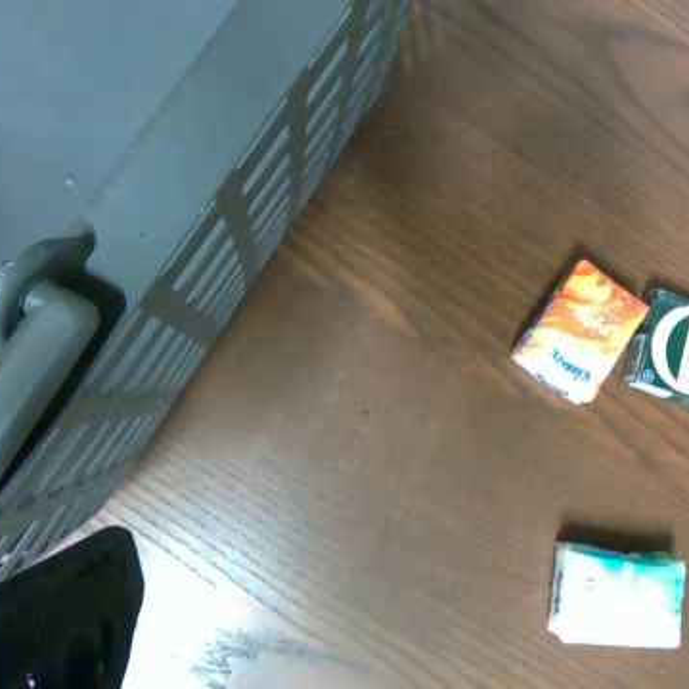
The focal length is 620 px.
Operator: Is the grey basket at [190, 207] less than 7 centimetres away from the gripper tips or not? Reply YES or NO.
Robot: NO.
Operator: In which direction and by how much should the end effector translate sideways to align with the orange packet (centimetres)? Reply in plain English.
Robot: Estimate: 8.2 centimetres right.
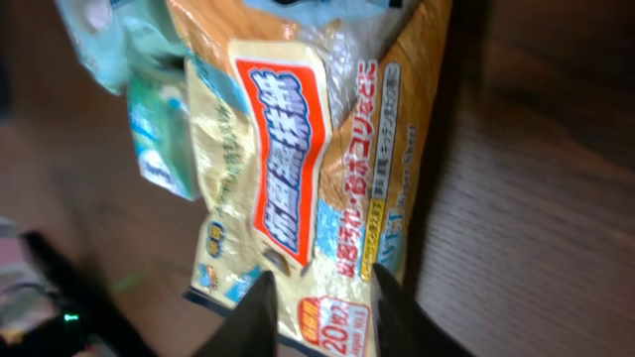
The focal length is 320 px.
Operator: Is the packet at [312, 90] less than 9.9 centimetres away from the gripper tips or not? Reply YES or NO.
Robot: YES.
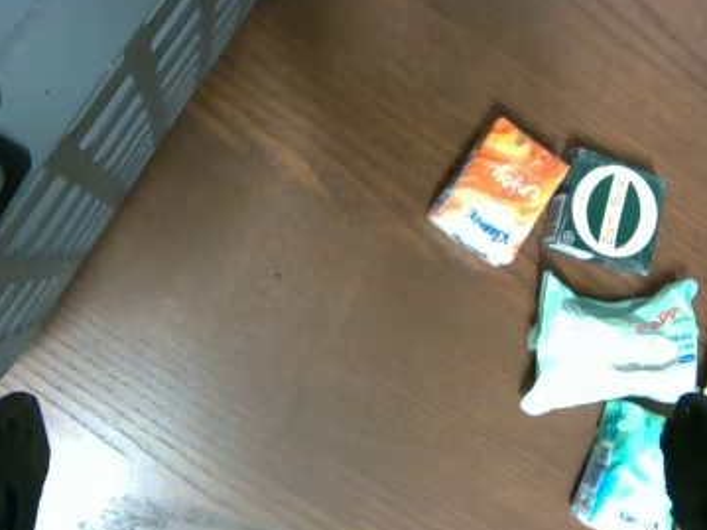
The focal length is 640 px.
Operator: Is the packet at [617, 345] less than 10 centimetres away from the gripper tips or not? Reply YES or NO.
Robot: NO.
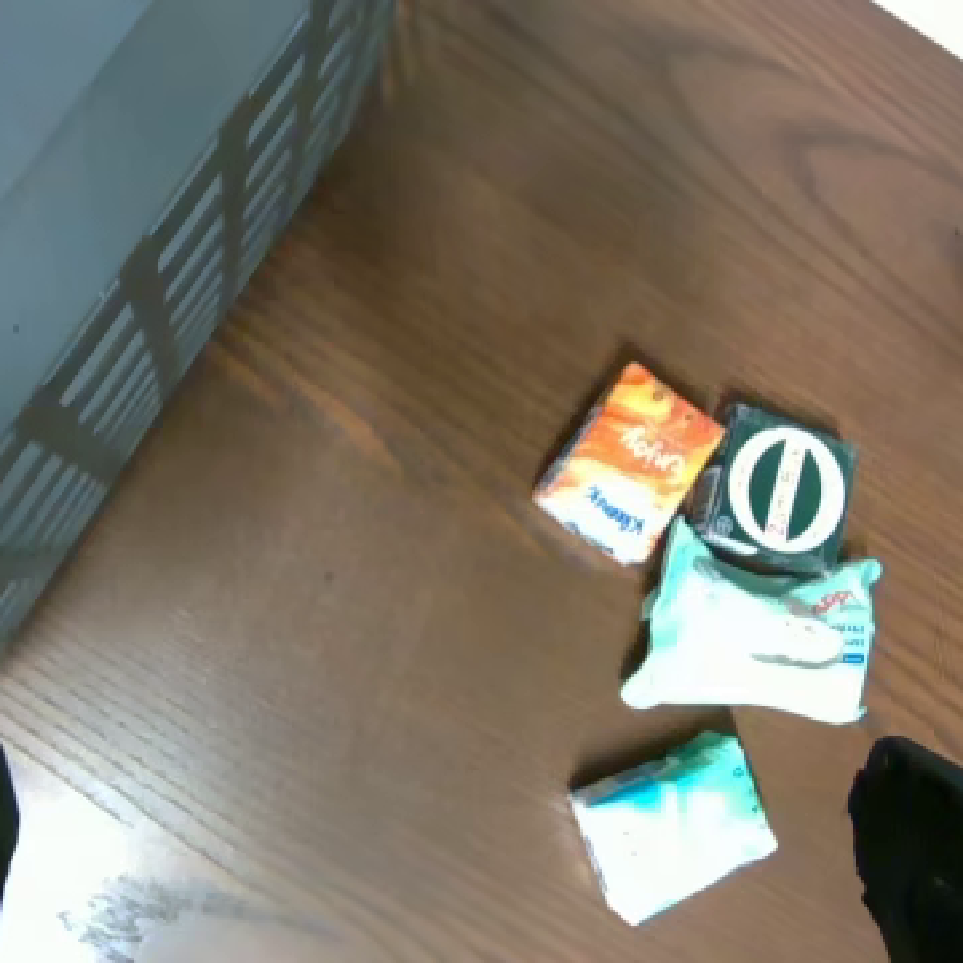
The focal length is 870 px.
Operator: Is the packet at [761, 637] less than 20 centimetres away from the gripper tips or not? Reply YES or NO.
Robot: NO.
